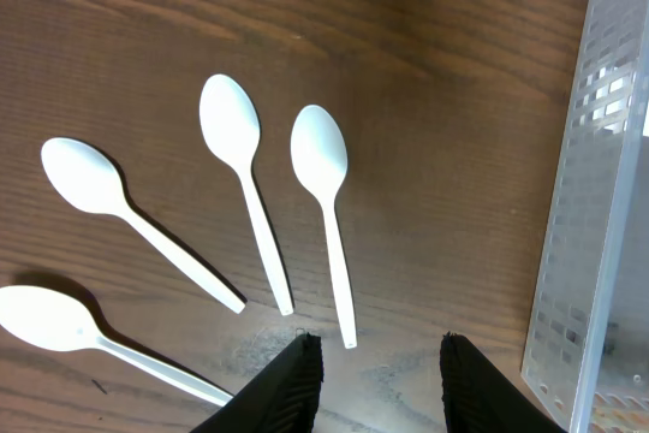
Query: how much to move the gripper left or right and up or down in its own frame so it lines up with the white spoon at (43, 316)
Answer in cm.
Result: left by 21.6 centimeters; down by 9.6 centimeters
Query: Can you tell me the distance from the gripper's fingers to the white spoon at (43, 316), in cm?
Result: 26.7 centimeters
